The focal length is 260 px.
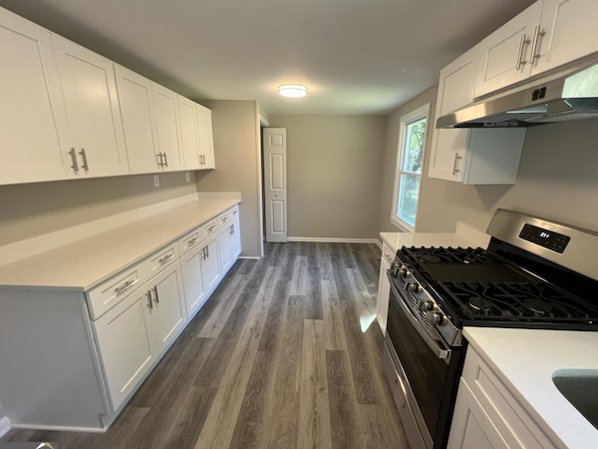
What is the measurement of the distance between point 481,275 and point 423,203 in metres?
1.72

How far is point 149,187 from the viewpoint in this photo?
2819mm

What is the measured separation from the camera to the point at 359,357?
210 centimetres

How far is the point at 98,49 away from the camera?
6.58ft

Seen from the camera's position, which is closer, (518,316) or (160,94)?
(518,316)

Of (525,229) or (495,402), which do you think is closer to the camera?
(495,402)

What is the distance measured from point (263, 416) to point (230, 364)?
529 millimetres

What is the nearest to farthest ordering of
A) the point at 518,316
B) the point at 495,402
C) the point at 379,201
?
the point at 495,402 → the point at 518,316 → the point at 379,201

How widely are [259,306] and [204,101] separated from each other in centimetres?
288

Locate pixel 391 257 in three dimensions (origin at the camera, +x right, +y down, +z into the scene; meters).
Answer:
(0.72, 0.26, 2.00)

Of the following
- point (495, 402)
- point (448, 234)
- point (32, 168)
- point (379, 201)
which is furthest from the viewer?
point (379, 201)

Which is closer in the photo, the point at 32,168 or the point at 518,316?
the point at 518,316

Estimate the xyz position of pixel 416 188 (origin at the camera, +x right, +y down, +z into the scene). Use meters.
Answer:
(1.58, -0.49, 3.45)

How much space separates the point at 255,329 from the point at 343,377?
0.93 metres

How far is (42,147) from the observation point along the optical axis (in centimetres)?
142

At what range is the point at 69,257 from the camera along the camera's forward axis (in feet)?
5.35

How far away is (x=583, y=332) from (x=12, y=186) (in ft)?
9.36

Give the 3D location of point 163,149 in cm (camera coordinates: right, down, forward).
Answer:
(-132, -74, 258)

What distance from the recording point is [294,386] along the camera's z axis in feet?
6.03

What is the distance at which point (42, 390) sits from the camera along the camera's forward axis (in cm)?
149

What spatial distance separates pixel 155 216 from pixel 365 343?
2.49 metres

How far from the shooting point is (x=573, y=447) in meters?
0.56

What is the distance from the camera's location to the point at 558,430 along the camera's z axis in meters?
0.60
